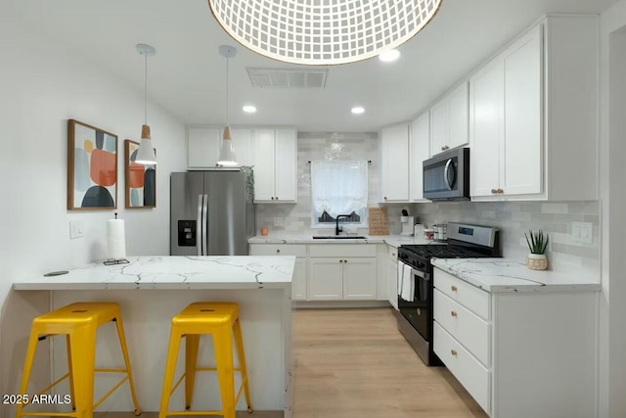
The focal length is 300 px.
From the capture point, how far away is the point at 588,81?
5.62 feet

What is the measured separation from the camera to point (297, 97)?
2939 millimetres

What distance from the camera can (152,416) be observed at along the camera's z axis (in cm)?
186

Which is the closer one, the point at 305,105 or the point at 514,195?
the point at 514,195

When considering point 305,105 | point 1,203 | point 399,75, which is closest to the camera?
point 1,203

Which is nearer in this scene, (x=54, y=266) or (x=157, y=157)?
(x=54, y=266)

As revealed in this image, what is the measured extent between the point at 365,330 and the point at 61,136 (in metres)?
3.05

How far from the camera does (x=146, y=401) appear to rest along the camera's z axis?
74.2 inches

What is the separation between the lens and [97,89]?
227 cm

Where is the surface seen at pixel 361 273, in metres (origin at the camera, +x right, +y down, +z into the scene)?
(0.60, 0.80, 3.76)

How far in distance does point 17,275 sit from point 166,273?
29.8 inches

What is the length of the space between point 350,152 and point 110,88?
9.50 feet

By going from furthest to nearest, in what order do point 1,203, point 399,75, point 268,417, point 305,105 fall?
1. point 305,105
2. point 399,75
3. point 268,417
4. point 1,203

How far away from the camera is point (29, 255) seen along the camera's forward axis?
173 centimetres

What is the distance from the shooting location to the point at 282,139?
400cm

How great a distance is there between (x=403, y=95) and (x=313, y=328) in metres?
2.54

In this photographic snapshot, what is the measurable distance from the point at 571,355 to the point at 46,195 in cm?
321

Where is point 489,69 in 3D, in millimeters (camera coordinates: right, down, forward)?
(1257, -989, 2164)

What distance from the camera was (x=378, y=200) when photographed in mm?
4332

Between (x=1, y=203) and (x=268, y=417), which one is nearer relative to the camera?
(x=1, y=203)

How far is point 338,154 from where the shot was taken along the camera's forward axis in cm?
434

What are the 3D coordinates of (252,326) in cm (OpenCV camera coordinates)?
(-37, 72, 187)

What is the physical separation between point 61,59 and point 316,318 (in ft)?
10.5
